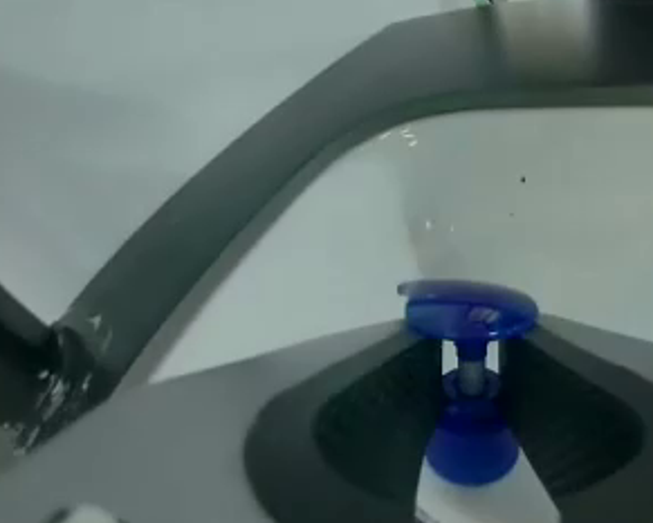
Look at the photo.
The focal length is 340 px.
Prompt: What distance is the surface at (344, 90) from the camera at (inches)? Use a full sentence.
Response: The surface at (344, 90) lies at roughly 8.9 inches from the camera.

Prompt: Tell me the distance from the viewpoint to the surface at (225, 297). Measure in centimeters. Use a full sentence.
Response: The depth of the surface at (225, 297) is 14.7 centimeters.

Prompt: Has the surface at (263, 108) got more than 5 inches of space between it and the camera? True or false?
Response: true

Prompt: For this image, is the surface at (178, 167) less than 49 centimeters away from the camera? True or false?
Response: true

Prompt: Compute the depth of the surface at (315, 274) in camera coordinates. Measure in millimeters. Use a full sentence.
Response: The surface at (315, 274) sits 165 millimeters from the camera.

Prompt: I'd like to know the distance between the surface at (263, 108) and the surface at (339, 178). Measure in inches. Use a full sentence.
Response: The segment joining the surface at (263, 108) and the surface at (339, 178) has a length of 5.0 inches.

